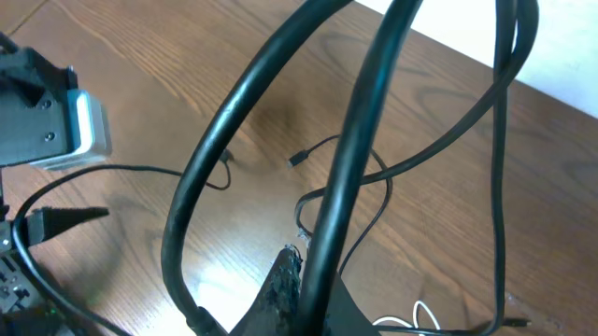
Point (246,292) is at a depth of 46 centimeters.
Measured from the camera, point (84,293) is 49 centimeters away.
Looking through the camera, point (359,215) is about 47 centimeters away.
